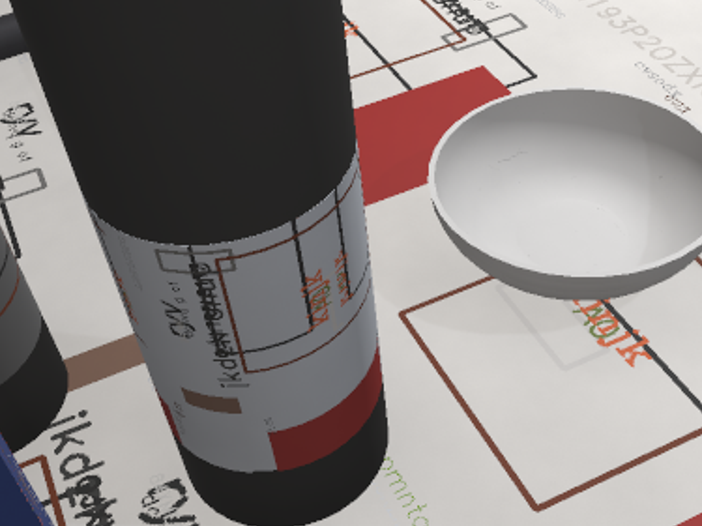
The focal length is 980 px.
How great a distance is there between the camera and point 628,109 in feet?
1.66

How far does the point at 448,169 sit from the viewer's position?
1.618 ft

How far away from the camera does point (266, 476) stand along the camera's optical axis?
364 mm

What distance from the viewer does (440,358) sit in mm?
446

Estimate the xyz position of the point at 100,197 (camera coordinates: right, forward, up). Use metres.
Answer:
(-0.072, 0.285, 0.019)

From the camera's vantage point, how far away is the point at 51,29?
0.24m

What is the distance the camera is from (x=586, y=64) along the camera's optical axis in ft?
1.98

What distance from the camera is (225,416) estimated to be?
34.0 centimetres

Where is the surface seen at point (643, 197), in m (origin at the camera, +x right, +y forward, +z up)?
(0.149, 0.499, 0.033)

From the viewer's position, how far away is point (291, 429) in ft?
1.14

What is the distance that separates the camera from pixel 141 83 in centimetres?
24.5

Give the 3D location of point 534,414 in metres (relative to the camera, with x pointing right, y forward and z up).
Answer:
(0.079, 0.418, -0.065)

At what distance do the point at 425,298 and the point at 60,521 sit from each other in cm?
19.2
